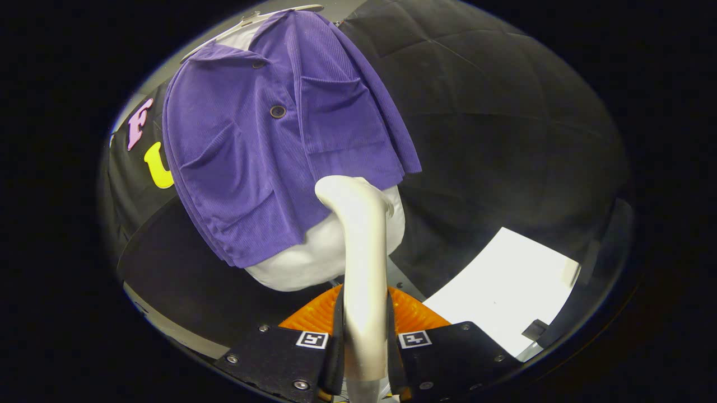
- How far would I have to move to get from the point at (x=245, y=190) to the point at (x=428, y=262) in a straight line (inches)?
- 46.0 inches
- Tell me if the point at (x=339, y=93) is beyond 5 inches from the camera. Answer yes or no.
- yes
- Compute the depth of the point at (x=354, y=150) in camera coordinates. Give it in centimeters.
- 25.2 centimeters
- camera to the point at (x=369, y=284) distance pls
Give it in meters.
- 0.113 meters
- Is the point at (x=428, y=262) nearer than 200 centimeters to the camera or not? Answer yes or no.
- yes
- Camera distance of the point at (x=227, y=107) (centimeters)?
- 17.1 centimeters
